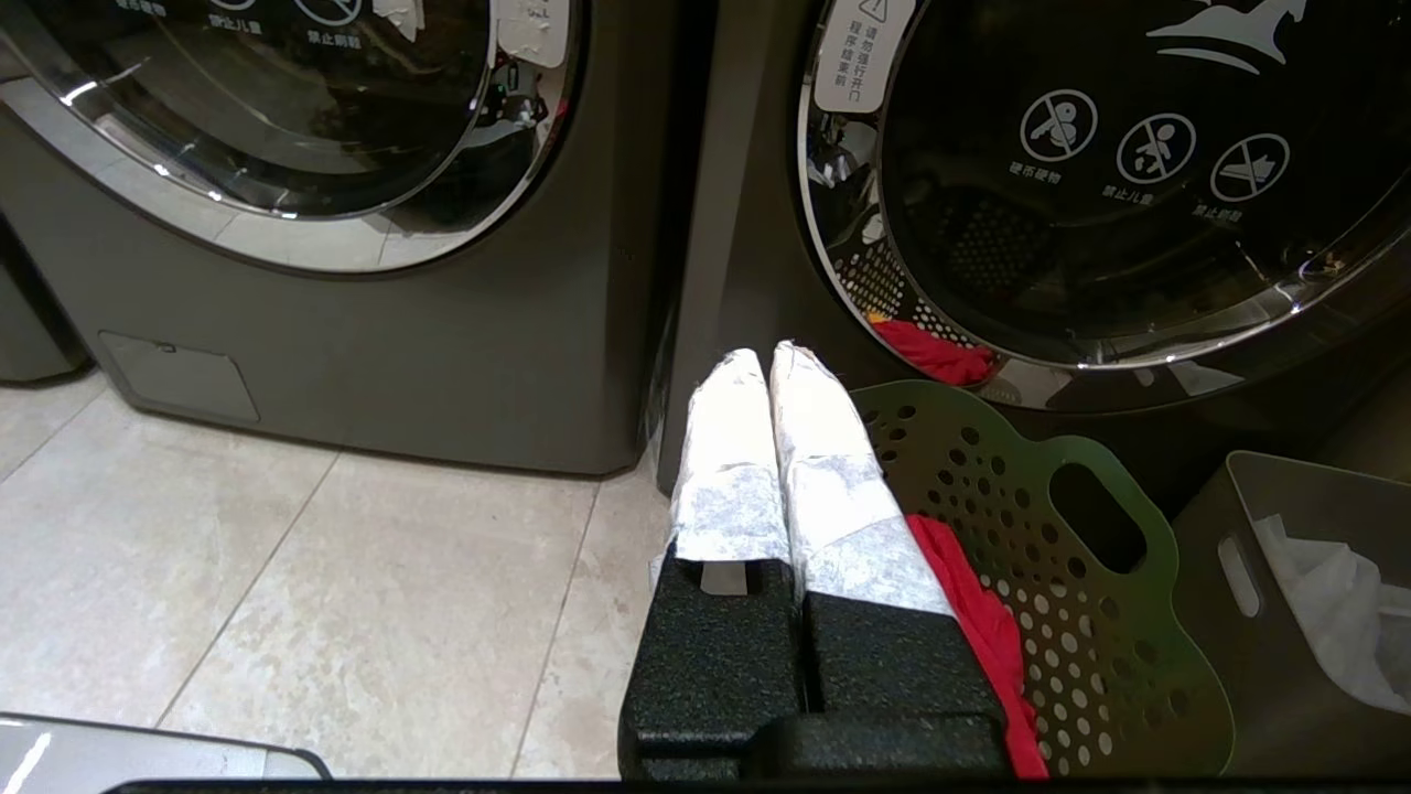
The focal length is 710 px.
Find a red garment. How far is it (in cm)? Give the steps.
Position in the image: (957, 365)
Endpoints: (881, 337), (989, 374)
Size in pixels = √((989 - 881)² + (374 - 337)²) = 114 px
Physical size ≈ 11.0 cm
Distance from the camera = focal length × physical size / size in pixels = 710 × 11.0 / 114 = 68.5 cm
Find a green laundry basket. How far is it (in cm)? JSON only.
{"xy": [1124, 693], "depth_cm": 57.8}
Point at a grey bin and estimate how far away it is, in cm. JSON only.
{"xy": [1310, 731], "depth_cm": 57.5}
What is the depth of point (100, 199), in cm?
65.8
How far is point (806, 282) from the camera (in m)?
0.647
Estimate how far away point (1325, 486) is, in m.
0.712
